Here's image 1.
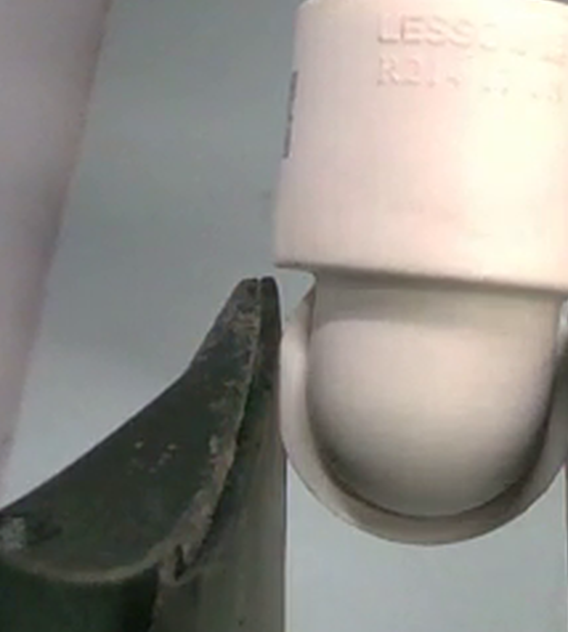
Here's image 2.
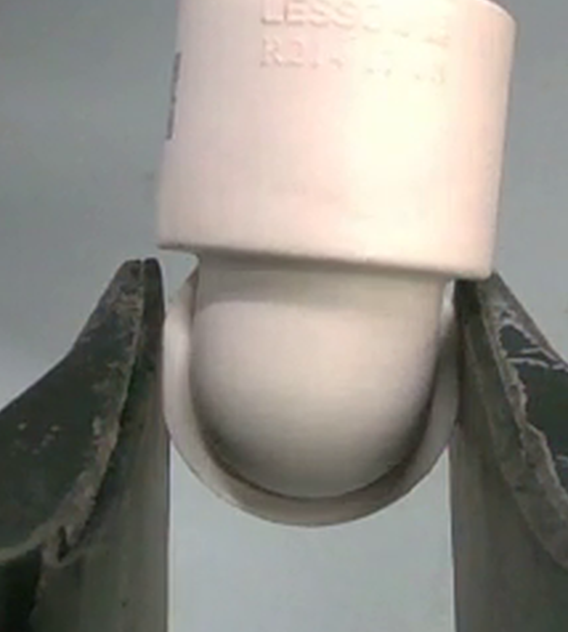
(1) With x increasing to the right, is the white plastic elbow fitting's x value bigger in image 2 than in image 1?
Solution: no
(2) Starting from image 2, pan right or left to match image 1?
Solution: left
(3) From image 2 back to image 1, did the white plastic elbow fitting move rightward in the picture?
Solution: yes
